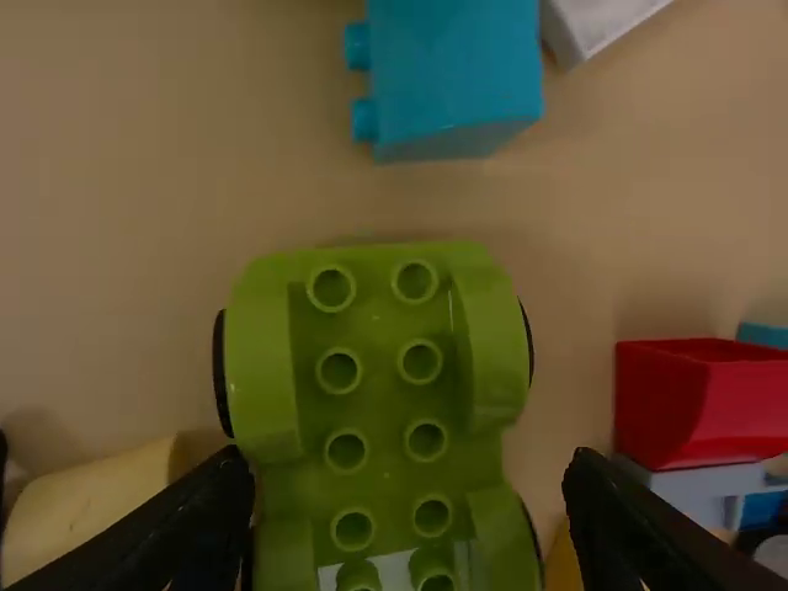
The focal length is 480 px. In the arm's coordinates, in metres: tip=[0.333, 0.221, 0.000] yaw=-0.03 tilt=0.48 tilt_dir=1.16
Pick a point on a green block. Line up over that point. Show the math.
Green block: pixel (376, 360)
Spot straight below the gripper: (407, 474)
Offset right in the picture ≈ -0.006 m
Offset up in the picture ≈ 0.024 m
Picture right, in the arm's axes = (cos(yaw), sin(yaw)) = (cos(-0.03), sin(-0.03)) = (1.000, -0.030)
Picture up, in the arm's axes = (-sin(yaw), cos(yaw)) = (0.030, 1.000)
Move = offset right · picture right + offset up · picture up = -0.006 · (1.000, -0.030) + 0.024 · (0.030, 1.000) = (-0.005, 0.024) m
New position = tip + move = (0.333, 0.221) + (-0.005, 0.024) = (0.328, 0.245) m
Distance to move = √((-0.005)² + 0.024²) = 0.025 m
Lined up to begin with (within 0.02 m)? 0.025 ≥ 0.02, so no
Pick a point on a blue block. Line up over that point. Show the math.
Blue block: pixel (452, 64)
Spot straight below the gripper: (407, 474)
Offset right in the picture ≈ 0.009 m
Offset up in the picture ≈ 0.079 m
Picture right, in the arm's axes = (cos(yaw), sin(yaw)) = (cos(-0.03), sin(-0.03)) = (1.000, -0.030)
Picture up, in the arm's axes = (-sin(yaw), cos(yaw)) = (0.030, 1.000)
Move = offset right · picture right + offset up · picture up = 0.009 · (1.000, -0.030) + 0.079 · (0.030, 1.000) = (0.011, 0.079) m
New position = tip + move = (0.333, 0.221) + (0.011, 0.079) = (0.344, 0.300) m
Distance to move = √(0.011² + 0.079²) = 0.080 m
Lined up to begin with (within 0.02 m)? 0.080 ≥ 0.02, so no
